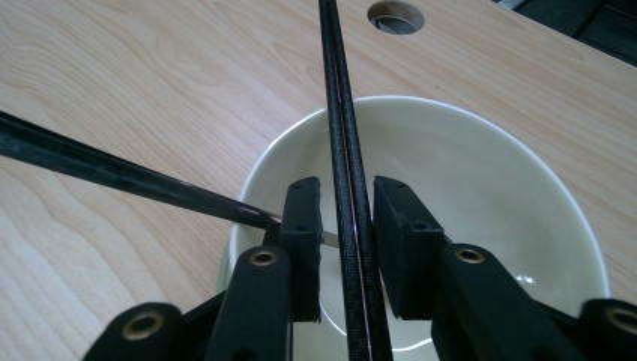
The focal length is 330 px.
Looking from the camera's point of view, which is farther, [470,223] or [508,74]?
[508,74]

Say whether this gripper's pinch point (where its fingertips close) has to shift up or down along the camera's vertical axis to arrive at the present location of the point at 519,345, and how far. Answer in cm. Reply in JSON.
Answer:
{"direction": "down", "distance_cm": 1.7}

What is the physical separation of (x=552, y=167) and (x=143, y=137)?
0.866ft

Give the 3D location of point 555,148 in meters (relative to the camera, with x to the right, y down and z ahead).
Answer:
(0.159, -0.021, 0.218)

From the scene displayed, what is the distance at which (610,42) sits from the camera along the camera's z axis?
1319 mm

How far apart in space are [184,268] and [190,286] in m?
0.010

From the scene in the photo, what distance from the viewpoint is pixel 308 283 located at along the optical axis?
0.238ft

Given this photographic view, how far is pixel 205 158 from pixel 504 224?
0.166 m

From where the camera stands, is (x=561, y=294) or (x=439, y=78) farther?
(x=439, y=78)

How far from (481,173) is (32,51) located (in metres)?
0.319

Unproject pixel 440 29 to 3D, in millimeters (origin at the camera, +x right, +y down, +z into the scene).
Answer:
(105, -129, 277)

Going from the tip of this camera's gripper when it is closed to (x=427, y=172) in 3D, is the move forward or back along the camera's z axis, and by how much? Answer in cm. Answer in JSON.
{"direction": "forward", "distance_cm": 4.7}

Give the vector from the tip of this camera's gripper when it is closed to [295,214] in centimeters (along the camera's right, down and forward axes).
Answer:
(-1.4, 0.2, -3.3)

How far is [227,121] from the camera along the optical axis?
21.8 centimetres

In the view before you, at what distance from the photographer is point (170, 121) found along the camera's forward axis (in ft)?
0.710

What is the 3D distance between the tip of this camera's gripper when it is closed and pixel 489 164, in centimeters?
7.0

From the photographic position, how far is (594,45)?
130.8 cm

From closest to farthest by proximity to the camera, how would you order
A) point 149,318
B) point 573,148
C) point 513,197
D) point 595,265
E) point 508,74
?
point 149,318
point 595,265
point 513,197
point 573,148
point 508,74

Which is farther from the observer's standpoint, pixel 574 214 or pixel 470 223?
pixel 470 223

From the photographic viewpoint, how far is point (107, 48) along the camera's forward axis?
0.818 ft

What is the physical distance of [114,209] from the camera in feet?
0.601

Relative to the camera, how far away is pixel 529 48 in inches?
10.58

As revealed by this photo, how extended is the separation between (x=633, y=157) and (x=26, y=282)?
366 mm

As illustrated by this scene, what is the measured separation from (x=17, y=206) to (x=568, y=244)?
26.6 cm

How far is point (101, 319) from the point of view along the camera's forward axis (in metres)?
0.155

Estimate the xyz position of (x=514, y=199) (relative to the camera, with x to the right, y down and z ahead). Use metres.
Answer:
(0.081, 0.008, 0.134)

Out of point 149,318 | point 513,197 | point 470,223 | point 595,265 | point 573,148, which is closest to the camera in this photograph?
point 149,318
